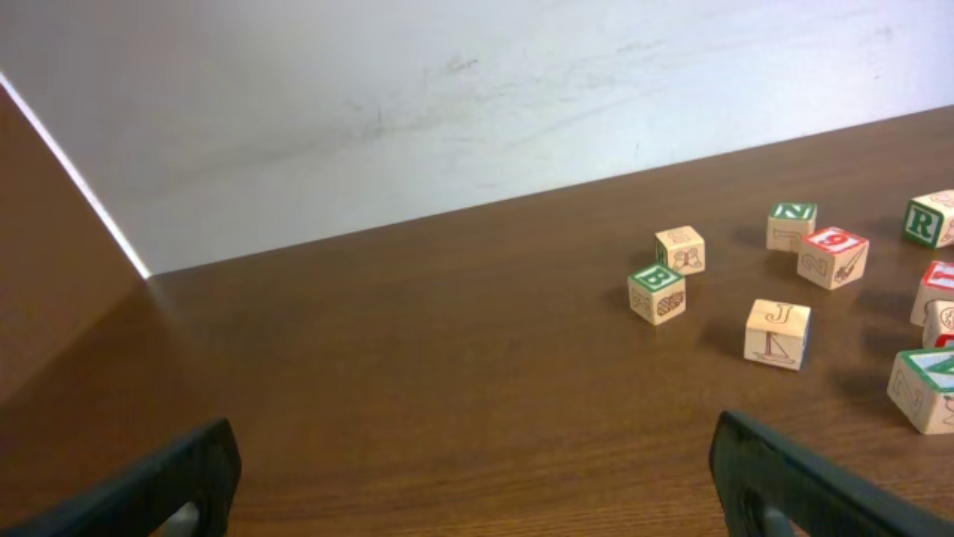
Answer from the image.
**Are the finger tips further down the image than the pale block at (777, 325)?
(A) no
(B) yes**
B

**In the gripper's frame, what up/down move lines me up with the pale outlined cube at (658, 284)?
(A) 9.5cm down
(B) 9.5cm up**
A

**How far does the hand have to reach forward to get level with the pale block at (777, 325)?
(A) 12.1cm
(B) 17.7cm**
B

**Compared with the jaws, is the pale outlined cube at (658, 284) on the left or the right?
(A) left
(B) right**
B

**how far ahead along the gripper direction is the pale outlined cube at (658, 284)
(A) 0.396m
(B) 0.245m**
B

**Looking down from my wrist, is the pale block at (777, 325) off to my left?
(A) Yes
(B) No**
B

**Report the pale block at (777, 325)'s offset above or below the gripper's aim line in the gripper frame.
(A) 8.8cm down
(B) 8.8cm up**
A

